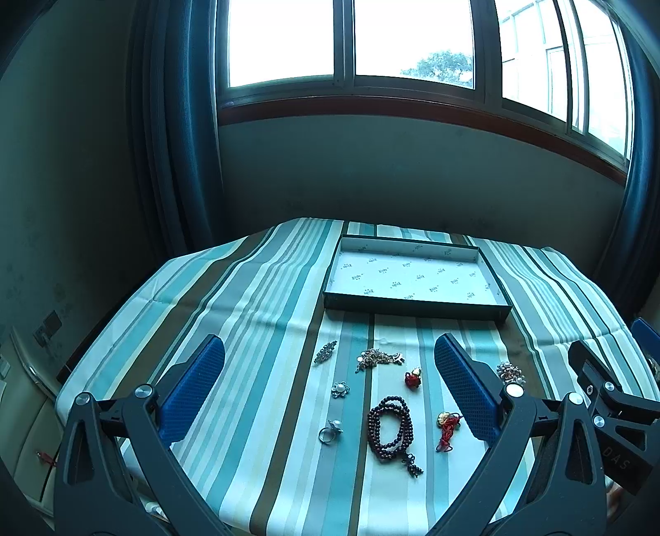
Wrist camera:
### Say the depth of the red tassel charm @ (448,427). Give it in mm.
224 mm

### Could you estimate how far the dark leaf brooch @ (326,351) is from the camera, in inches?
13.1 in

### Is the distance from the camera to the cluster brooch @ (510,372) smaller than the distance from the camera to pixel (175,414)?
No

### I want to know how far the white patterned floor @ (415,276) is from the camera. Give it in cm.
48.7 cm

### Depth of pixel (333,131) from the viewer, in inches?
31.5 in

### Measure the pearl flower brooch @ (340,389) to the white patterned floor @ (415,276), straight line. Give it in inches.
11.3 in

